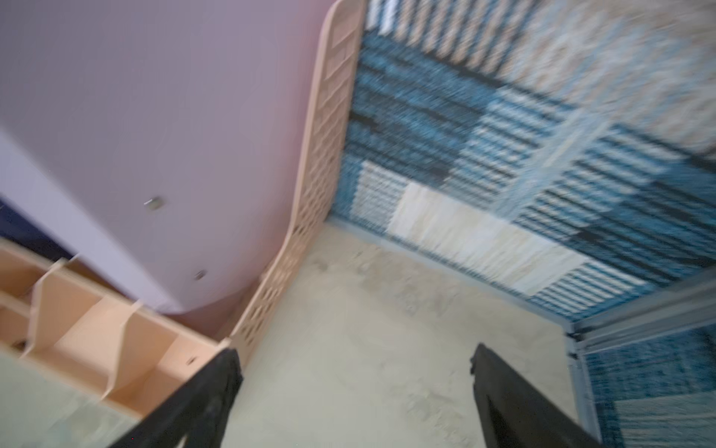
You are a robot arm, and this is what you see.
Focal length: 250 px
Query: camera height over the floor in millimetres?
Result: 324
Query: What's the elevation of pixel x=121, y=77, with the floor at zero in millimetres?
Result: 251
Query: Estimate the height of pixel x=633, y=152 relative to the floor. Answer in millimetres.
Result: 212
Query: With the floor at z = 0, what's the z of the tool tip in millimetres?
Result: 219
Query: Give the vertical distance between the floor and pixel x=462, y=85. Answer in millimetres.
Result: 212
